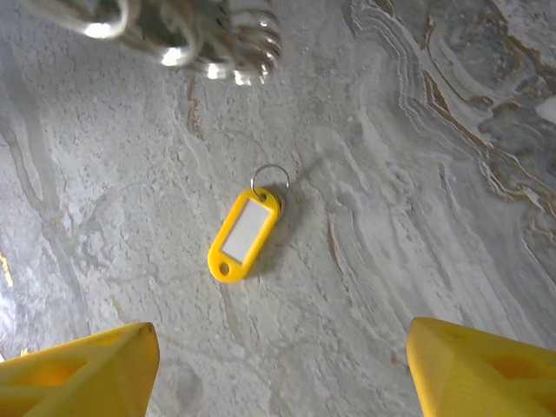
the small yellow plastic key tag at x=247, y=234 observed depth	161 millimetres
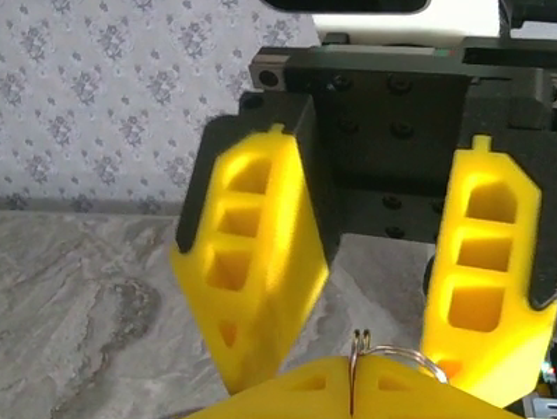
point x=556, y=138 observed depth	116 millimetres
